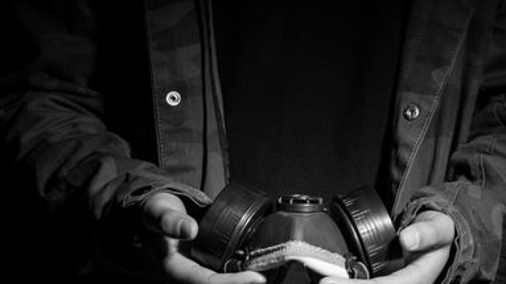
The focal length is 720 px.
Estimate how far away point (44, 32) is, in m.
0.87
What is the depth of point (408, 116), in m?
0.79
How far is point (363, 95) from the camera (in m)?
0.88
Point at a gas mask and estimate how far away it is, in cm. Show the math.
Position in the image: (297, 234)
Edges: (200, 229), (395, 237)
Span in the image = √((395 − 200)² + (237 − 229)²) = 195 px
Real span ≈ 19.0 cm
Depth = focal length × real span / span in the image = 720 × 19.0 / 195 = 70.2 cm
